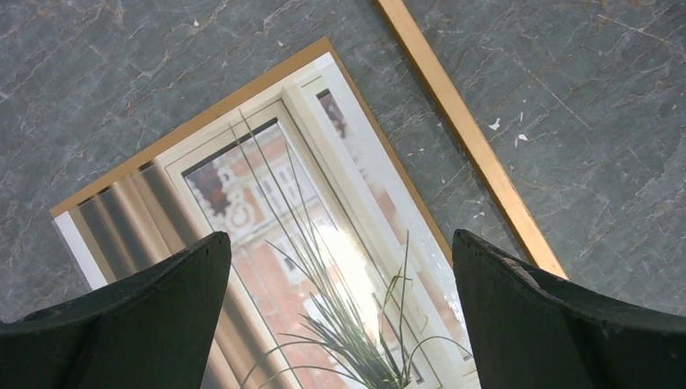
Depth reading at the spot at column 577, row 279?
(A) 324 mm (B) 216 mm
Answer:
(A) 324 mm
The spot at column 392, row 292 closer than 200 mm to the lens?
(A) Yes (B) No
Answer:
(B) No
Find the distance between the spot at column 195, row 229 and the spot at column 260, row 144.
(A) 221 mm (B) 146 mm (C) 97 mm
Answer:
(C) 97 mm
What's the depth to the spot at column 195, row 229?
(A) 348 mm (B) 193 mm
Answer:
(A) 348 mm
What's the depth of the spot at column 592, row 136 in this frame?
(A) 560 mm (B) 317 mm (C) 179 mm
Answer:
(B) 317 mm
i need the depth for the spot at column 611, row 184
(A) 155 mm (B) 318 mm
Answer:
(B) 318 mm
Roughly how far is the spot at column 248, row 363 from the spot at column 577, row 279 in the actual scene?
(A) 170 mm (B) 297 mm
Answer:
(B) 297 mm
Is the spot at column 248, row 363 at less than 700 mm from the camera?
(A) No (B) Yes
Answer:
(B) Yes
